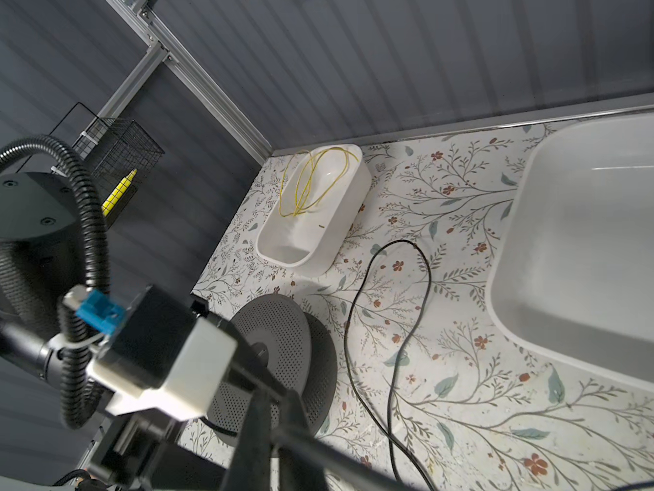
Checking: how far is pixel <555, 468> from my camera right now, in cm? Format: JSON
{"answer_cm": 32.5}
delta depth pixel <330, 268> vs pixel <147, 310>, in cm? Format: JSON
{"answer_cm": 45.9}
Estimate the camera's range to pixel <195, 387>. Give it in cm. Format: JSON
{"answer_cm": 11.8}
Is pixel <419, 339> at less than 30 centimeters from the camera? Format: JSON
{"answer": false}
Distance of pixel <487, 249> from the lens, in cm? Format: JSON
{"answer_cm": 44.9}
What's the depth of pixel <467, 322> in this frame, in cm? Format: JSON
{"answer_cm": 41.8}
